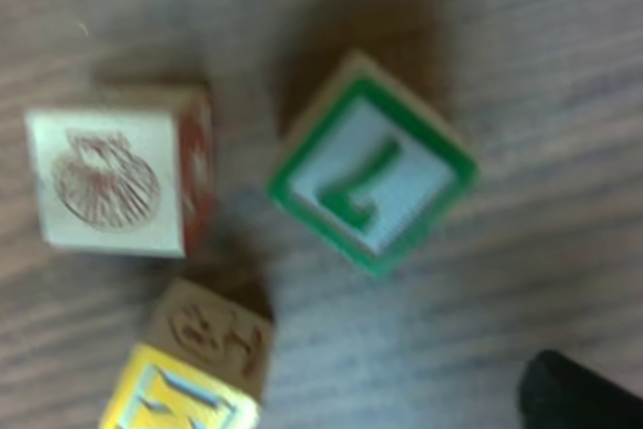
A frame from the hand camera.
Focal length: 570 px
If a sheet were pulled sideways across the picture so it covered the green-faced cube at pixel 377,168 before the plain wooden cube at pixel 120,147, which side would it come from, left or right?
right
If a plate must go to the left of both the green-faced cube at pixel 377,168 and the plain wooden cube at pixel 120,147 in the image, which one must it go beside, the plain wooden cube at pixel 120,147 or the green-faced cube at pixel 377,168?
the plain wooden cube
